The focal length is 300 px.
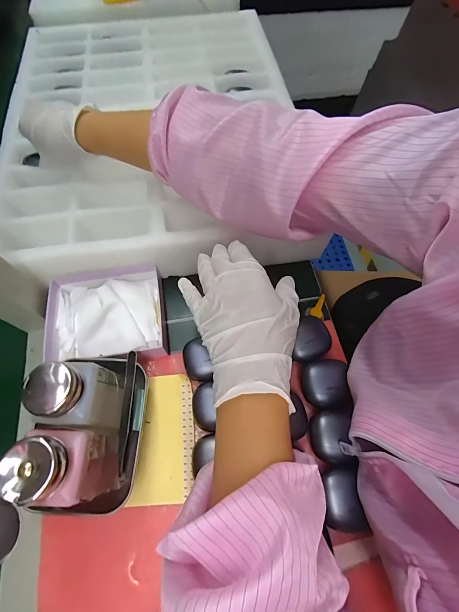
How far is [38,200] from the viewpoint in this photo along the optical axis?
0.381 meters

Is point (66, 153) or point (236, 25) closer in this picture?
point (66, 153)

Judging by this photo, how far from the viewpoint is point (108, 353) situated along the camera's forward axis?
32.6cm

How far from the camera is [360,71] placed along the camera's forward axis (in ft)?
3.285

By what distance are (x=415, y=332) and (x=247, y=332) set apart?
0.425 ft

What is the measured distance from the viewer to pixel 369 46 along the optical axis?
0.933 m

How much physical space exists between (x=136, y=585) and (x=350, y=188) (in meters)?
0.390

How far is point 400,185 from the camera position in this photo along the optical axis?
200mm

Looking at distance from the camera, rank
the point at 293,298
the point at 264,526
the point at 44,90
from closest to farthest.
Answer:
the point at 264,526 < the point at 293,298 < the point at 44,90

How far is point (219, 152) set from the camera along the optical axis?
0.883 ft

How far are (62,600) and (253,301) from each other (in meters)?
0.315

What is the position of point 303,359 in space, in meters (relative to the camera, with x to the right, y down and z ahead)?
(0.083, 0.061, 0.343)

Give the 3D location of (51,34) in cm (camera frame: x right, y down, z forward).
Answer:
(-32.8, -49.8, 51.5)

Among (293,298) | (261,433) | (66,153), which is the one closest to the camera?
(261,433)

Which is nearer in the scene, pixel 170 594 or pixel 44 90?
pixel 170 594

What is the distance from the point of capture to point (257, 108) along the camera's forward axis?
0.845ft

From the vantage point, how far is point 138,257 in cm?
35.8

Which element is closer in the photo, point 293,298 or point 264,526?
point 264,526

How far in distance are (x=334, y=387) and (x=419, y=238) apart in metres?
0.175

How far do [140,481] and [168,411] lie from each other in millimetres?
70

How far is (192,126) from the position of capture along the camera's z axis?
27.3 centimetres

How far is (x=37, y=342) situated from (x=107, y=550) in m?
0.240

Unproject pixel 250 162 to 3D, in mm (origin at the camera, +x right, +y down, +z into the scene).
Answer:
(18, -125, 253)
